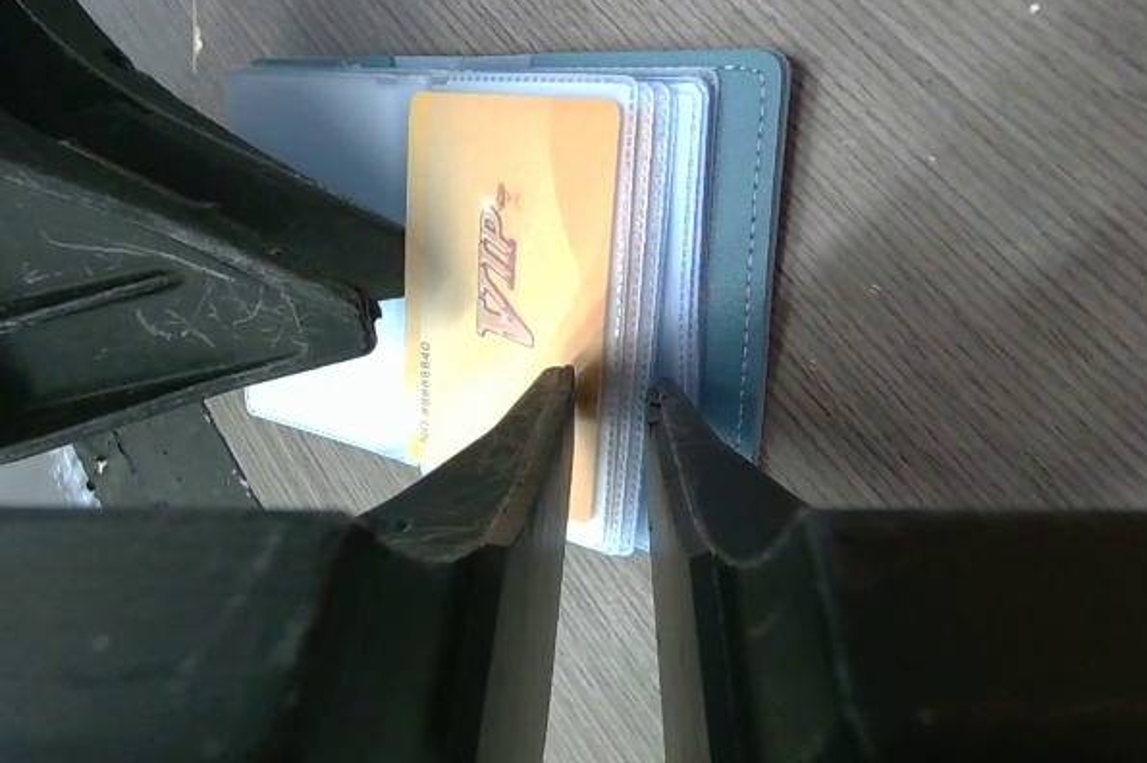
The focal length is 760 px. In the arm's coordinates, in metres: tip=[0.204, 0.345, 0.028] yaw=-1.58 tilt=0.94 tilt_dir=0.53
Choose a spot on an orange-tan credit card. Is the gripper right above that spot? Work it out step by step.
Orange-tan credit card: pixel (511, 174)
Where the gripper would land: (605, 390)
Error right in the picture ≈ -0.019 m
Error up in the picture ≈ 0.042 m
Picture right, in the arm's axes = (cos(yaw), sin(yaw)) = (cos(-1.58), sin(-1.58)) = (-0.009, -1.000)
Picture up, in the arm's axes = (-sin(yaw), cos(yaw)) = (1.000, -0.009)
Move = error right × picture right + error up × picture up = -0.019 × (-0.009, -1.000) + 0.042 × (1.000, -0.009) = (0.042, 0.019) m
Target = tip + move = (0.204, 0.345) + (0.042, 0.019) = (0.246, 0.364) m
Distance to move = √(0.042² + 0.019²) = 0.046 m
Lined up (within 0.02 m)? 0.046 ≥ 0.02, so no
